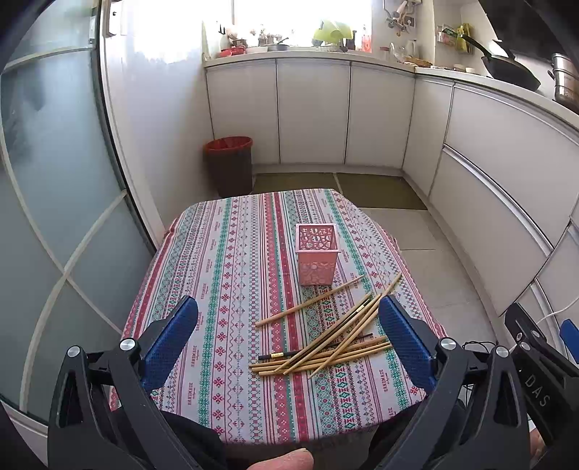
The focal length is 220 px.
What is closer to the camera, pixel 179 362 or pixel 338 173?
pixel 179 362

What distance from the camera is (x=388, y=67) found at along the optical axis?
890mm

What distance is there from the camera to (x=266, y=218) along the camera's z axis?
61.0 centimetres

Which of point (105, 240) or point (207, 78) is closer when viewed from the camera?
point (105, 240)

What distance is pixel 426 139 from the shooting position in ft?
3.17

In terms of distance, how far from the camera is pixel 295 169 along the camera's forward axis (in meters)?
1.38

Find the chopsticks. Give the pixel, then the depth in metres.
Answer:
[325,340], 0.342 metres

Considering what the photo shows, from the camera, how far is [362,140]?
121.7 cm

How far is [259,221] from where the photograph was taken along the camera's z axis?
0.60 metres

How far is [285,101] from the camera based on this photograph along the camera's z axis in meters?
1.08

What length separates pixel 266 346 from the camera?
0.34 metres

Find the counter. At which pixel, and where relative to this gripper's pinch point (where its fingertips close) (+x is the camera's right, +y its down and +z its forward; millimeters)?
(313,55), offset (130, -992, 753)

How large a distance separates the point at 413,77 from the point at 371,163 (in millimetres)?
649

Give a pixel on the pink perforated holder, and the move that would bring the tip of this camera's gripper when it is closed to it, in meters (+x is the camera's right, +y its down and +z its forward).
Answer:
(316, 253), offset (0.047, -0.007, 0.243)

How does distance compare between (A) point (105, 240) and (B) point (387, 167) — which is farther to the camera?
(B) point (387, 167)

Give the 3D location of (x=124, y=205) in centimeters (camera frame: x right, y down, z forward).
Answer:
(-39.3, -7.4, 42.4)

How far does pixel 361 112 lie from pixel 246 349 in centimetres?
128.3

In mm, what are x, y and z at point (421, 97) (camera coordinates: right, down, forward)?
(743, -783, 905)

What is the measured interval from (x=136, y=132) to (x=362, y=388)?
2.753ft

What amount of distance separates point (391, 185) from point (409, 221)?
36.7 cm
